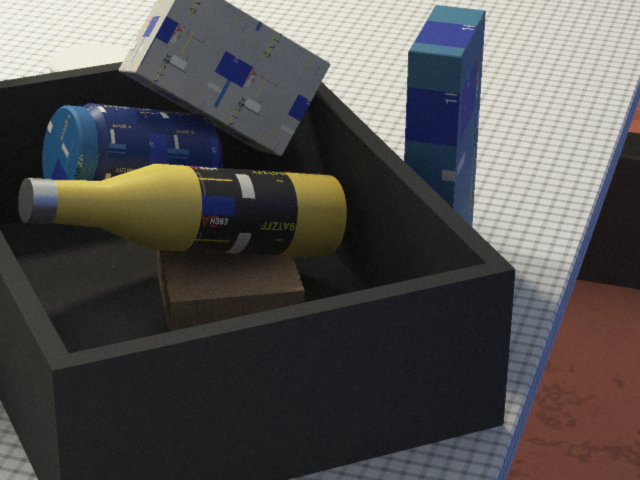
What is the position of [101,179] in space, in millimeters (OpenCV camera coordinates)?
(-153, -42, 1222)

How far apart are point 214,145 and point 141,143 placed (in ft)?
0.19

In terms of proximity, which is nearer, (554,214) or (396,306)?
(396,306)

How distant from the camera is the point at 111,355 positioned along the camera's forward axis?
1.01 metres

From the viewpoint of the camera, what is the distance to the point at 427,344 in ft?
3.60

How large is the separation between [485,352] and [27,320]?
0.961 feet

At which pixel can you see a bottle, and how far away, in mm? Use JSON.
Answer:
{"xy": [199, 209], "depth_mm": 1199}

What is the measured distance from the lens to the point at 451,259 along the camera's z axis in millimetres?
1152

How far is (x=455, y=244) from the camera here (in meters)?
1.14

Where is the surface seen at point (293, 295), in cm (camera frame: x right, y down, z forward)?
(-1.9, 3.9, 122.7)

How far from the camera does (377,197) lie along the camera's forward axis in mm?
1249

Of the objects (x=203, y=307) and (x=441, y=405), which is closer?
(x=441, y=405)

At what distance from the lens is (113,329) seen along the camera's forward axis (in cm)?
124.9

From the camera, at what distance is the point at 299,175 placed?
1259mm

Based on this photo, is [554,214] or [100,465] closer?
[100,465]

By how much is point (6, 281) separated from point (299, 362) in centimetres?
18.8

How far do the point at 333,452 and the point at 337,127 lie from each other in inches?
11.29

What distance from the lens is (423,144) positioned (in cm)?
124.4
